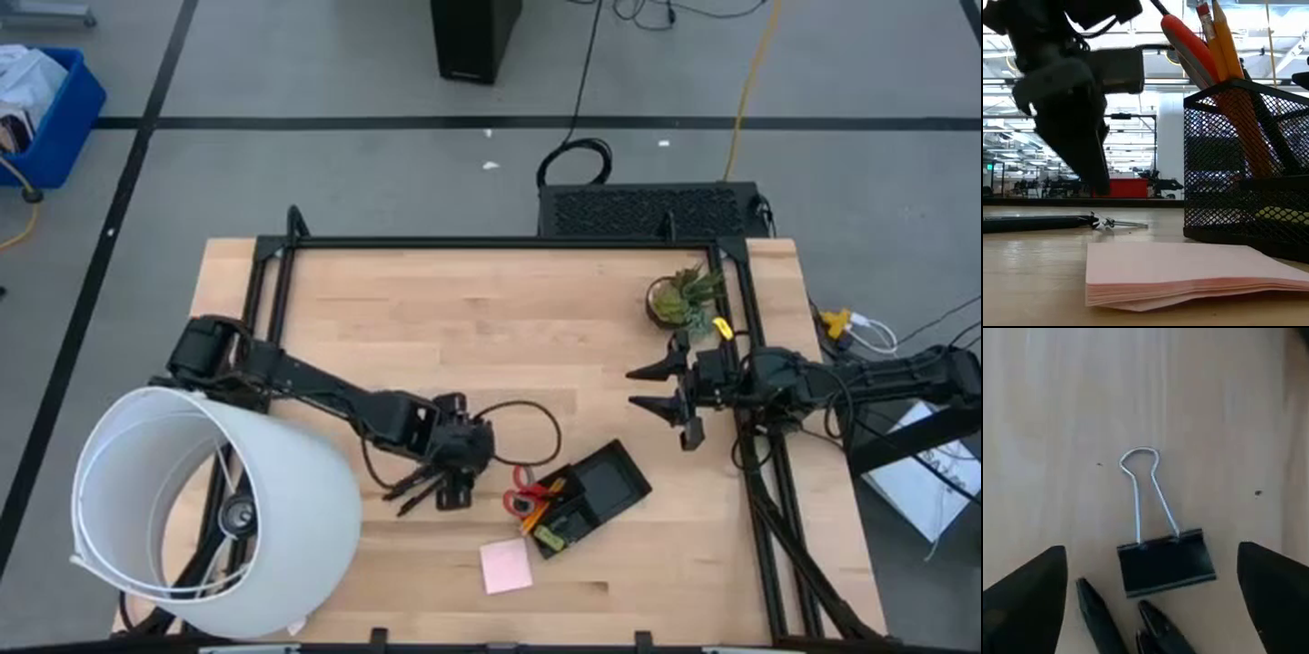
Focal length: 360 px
The camera is separated from the binder clip @ <1164, 558> by 14cm.
The direct distance between the spot at pixel <1087, 601> and the binder clip @ <1164, 558> works out to 3cm.
The spot at pixel <1036, 451> appears at a camera distance of 14cm.
The nearer to the camera, of the spot at pixel <1275, 632> and the spot at pixel <1224, 499>, is the spot at pixel <1275, 632>.
A straight line from the spot at pixel <1275, 632> to the spot at pixel <1191, 449> would be 8cm long.
Seen from the camera, the spot at pixel <1199, 461> lies at a depth of 14cm.
